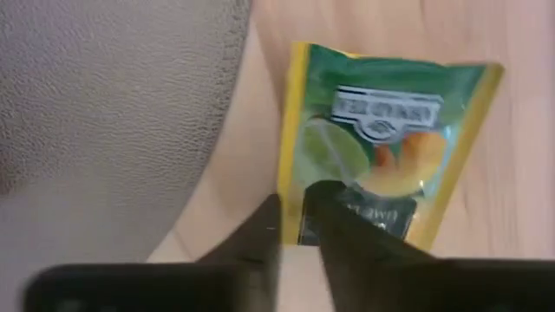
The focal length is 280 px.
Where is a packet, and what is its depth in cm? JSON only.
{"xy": [384, 116], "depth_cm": 8.5}
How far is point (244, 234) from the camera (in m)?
0.071
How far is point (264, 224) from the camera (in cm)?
7.7
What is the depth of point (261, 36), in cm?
8.4
